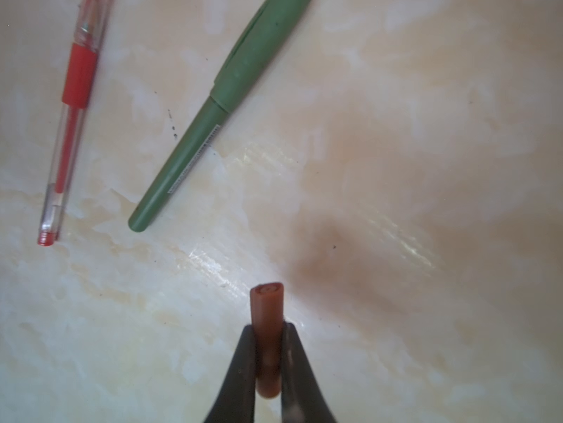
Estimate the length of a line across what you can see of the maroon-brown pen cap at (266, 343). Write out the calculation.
Physical size: about 4.2 cm
Endpoints: (266, 283), (266, 397)
Size in the image = 397 - 283 = 114 px
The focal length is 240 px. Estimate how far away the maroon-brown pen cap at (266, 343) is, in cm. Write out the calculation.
Distance = focal length * physical size / size in the image = 240 * 4.2 / 114 = 8.8 cm
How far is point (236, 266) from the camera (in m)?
0.129
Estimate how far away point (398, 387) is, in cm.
11.9
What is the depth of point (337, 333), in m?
0.122
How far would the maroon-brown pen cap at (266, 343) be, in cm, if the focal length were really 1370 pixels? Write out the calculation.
Distance = focal length * physical size / size in the image = 1370 * 4.2 / 114 = 50.5 cm
